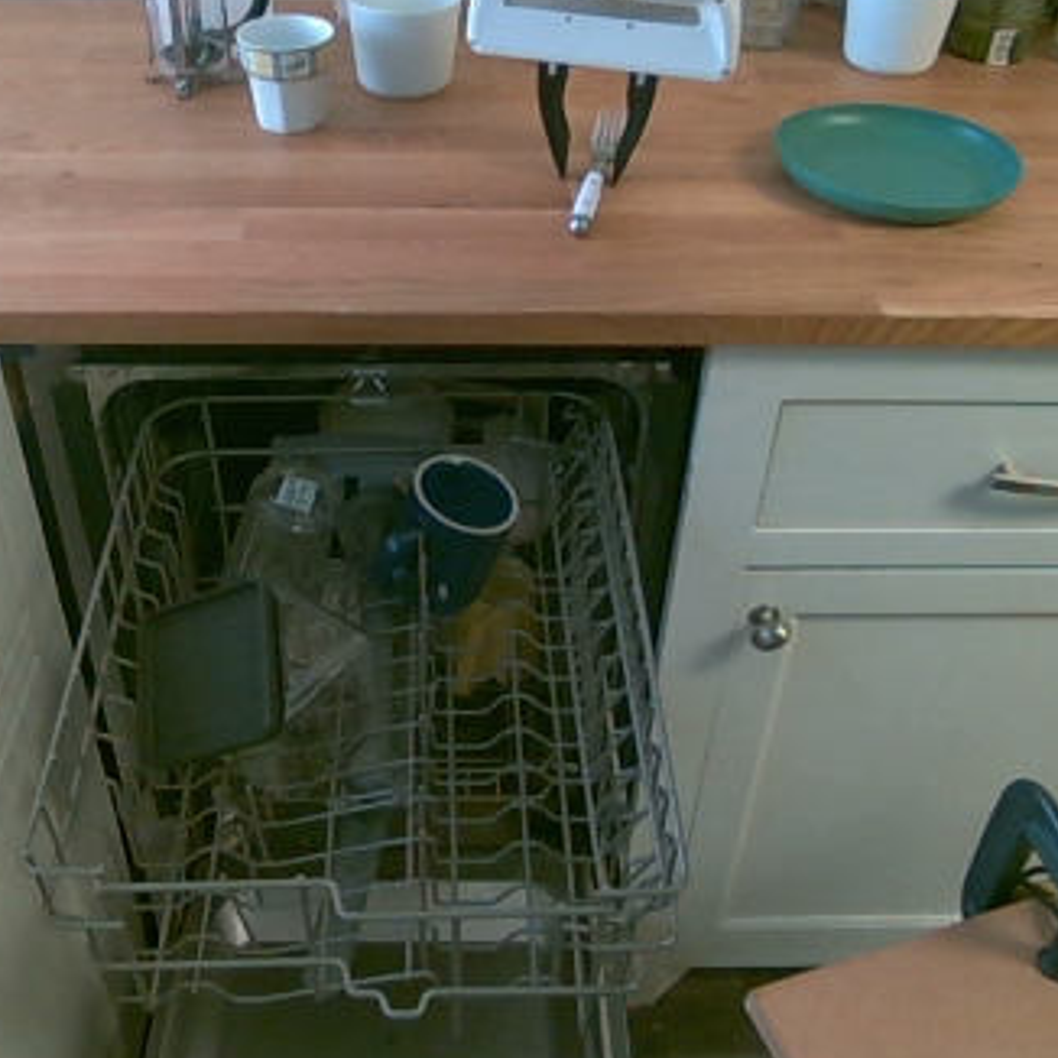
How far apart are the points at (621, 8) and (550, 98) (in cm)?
9.2
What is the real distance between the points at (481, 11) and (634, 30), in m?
0.11
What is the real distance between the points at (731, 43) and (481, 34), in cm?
18.3
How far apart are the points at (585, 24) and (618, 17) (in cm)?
2.4
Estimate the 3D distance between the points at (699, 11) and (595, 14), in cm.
7.4
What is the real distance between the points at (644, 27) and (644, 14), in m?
0.009
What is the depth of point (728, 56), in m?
0.91
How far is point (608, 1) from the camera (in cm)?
91.4
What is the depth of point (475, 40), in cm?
96.2
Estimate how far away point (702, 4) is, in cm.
89.1
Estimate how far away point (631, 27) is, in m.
0.92
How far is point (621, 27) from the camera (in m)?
0.92
